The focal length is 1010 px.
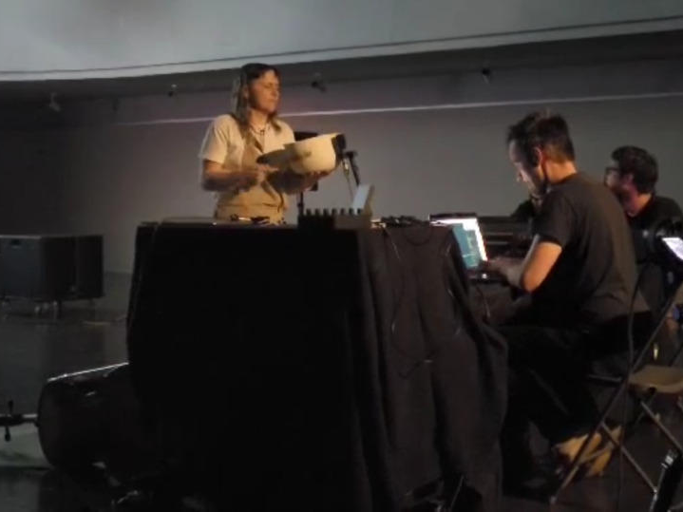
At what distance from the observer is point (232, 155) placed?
3.68 metres

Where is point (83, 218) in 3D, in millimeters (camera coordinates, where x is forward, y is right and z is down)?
(13575, -3369, -498)

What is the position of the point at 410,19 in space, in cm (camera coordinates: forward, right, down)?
(785, 54, -184)

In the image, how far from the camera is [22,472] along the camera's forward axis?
354 centimetres

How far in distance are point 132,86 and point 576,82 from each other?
490 centimetres

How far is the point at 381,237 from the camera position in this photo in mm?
2422

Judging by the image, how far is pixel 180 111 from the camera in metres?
12.1

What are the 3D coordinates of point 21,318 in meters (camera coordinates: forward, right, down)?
(8.62, -2.64, 0.52)

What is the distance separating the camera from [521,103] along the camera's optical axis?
31.1 feet

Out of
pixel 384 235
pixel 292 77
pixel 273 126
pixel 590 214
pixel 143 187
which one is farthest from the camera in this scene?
pixel 143 187

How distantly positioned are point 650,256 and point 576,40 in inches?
163

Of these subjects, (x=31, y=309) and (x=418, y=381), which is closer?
(x=418, y=381)

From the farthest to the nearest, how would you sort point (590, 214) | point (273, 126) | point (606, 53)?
point (606, 53) → point (273, 126) → point (590, 214)

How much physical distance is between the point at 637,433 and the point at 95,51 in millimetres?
7061

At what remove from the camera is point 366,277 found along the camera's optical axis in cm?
234

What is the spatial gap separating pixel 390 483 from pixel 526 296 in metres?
1.29

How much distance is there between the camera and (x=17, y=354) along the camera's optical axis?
6.59 metres

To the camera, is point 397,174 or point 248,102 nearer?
point 248,102

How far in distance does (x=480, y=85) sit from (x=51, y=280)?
431 cm

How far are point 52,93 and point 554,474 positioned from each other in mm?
9569

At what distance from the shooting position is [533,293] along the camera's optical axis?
3.36 m

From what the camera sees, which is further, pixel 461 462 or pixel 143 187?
pixel 143 187

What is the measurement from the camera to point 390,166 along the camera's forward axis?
1055cm
